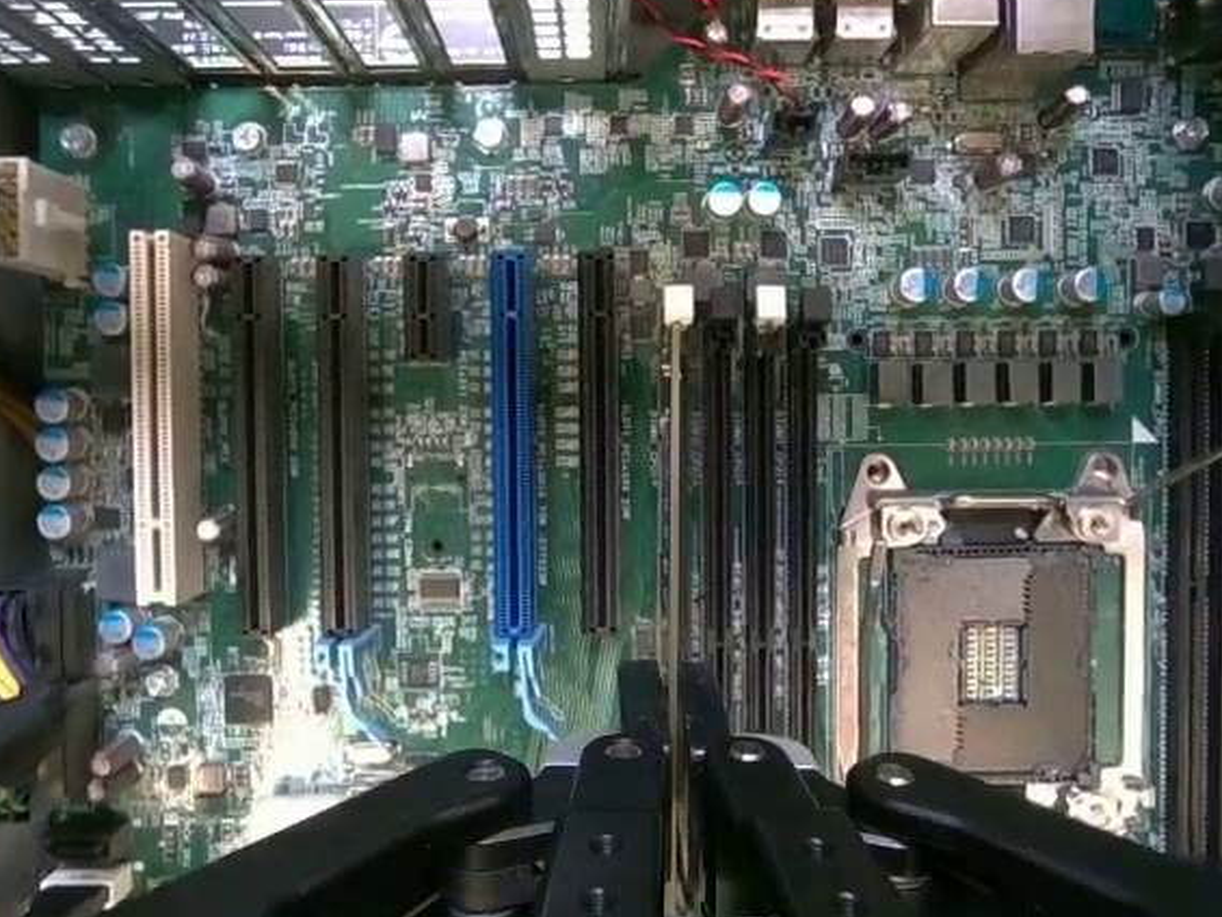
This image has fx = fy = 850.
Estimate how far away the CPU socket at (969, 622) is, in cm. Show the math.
True span: about 7.7 cm
Edge pixels: (835, 622), (1145, 622)
Apparent span = 1145 - 835 = 310 px
Distance from the camera = focal length * true span / apparent span = 850 * 7.7 / 310 = 21.1 cm
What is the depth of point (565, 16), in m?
0.170
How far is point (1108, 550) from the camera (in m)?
0.206
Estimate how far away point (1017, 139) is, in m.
0.206
